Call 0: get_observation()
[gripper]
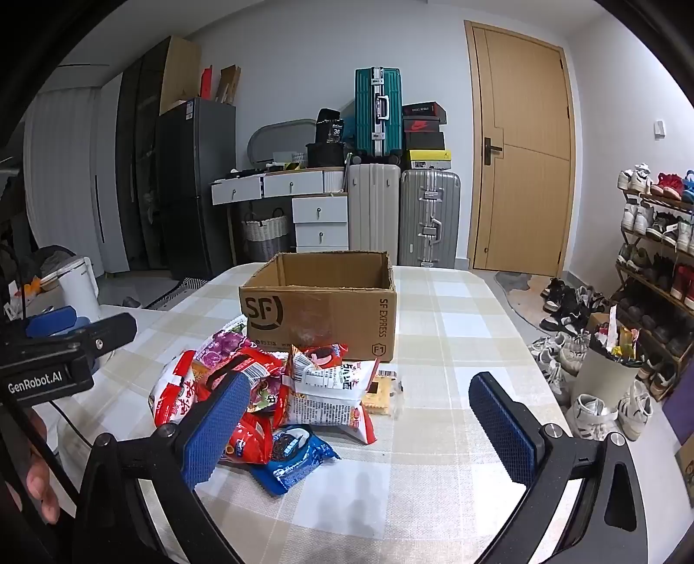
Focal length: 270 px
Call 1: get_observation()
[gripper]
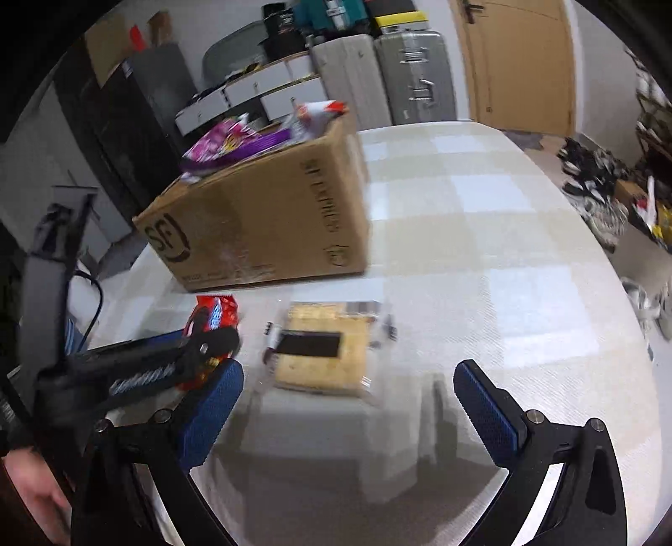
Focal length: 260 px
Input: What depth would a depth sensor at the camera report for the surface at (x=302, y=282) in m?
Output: 0.22 m
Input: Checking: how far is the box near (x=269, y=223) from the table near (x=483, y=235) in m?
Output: 0.18 m
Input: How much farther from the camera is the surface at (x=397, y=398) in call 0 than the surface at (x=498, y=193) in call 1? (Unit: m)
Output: 0.05 m
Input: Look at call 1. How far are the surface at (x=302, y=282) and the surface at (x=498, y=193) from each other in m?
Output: 0.23 m
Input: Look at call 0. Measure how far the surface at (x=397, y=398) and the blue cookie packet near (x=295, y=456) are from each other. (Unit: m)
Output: 0.13 m
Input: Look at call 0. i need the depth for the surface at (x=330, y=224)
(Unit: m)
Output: 1.83 m
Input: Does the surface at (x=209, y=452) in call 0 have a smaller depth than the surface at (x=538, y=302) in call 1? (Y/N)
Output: Y
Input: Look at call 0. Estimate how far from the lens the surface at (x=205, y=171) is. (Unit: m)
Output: 1.79 m
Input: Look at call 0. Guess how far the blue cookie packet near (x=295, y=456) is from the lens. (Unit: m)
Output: 0.20 m
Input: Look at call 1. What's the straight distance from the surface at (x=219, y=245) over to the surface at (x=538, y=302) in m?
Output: 0.25 m
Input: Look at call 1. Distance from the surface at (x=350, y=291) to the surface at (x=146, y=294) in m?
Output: 0.34 m
